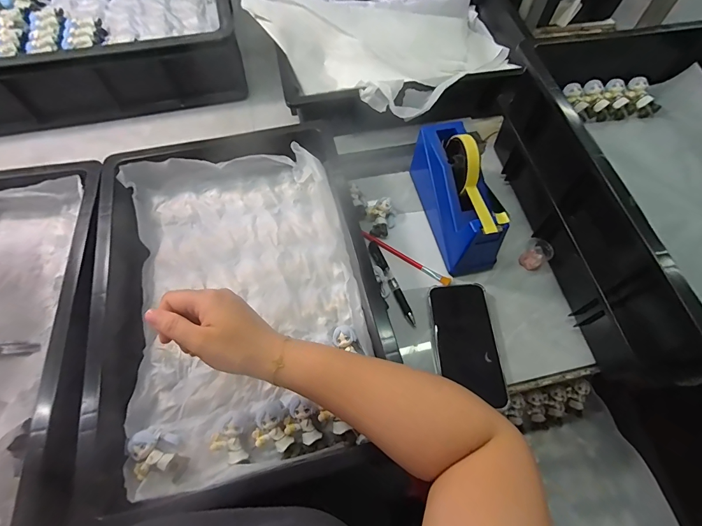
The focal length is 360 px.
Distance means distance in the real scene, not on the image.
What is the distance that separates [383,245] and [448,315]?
1.001 meters

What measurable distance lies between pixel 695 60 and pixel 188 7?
909mm

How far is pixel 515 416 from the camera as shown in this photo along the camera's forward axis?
1.881 ft

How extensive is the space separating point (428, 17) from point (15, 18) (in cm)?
78.4

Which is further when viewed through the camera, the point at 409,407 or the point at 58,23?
the point at 58,23

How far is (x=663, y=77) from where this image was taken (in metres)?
0.547

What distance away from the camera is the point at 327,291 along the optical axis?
470 mm

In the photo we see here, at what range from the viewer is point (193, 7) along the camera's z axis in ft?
2.506

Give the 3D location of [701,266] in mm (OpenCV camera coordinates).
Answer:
(423, 5, 419)

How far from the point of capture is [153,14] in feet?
2.421

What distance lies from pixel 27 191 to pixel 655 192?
2.773 ft

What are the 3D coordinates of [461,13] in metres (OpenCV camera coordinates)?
(0.230, -0.514, 0.747)

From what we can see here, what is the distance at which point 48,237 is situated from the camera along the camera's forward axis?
502 mm

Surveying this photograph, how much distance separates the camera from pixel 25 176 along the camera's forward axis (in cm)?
49.4

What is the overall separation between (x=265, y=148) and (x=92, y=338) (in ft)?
1.059

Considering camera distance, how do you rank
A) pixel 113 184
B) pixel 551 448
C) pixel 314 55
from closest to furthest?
pixel 113 184 → pixel 551 448 → pixel 314 55

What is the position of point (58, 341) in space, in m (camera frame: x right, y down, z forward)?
(-0.300, 0.081, 0.379)

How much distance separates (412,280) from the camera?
0.504m

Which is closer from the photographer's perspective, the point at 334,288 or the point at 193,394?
the point at 193,394

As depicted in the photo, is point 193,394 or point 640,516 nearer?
point 193,394

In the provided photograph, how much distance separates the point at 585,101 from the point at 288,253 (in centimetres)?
47.9

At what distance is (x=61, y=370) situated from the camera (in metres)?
0.365

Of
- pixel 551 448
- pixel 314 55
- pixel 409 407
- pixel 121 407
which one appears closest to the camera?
pixel 409 407
